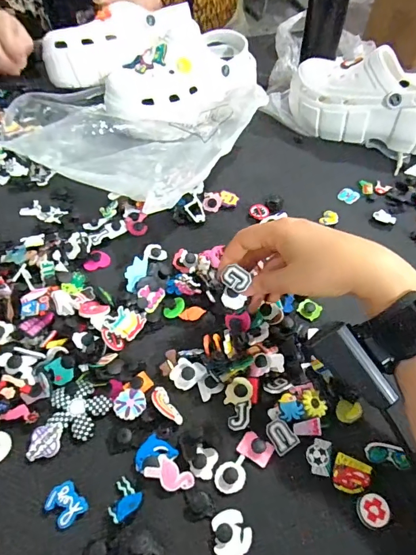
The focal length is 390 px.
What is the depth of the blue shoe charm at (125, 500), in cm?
28.5
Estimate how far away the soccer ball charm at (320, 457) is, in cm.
30.5
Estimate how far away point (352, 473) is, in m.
0.297
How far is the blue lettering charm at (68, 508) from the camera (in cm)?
28.1
